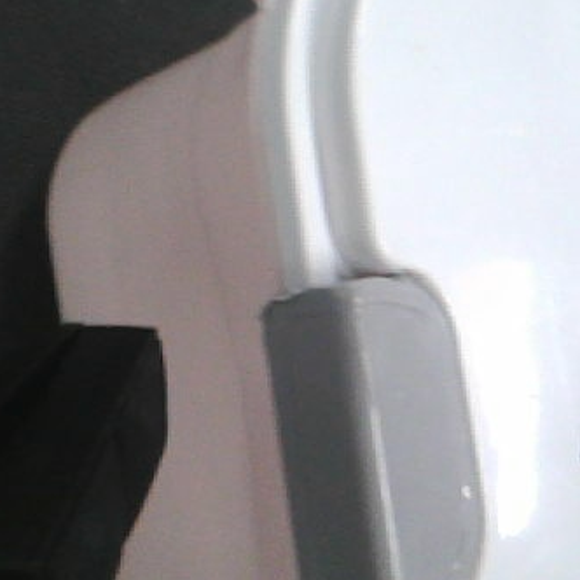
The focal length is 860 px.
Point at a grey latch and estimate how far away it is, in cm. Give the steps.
Position in the image: (364, 360)
Edge pixels: (288, 480), (474, 452)
Size in the image = sqrt((474 - 288)^2 + (480 - 452)^2) = 188 px
Real size ≈ 3.7 cm
Depth = focal length * real size / size in the image = 860 * 3.7 / 188 = 16.9 cm
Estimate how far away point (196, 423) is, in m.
0.21
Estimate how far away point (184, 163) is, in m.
0.22
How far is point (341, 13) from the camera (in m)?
0.17
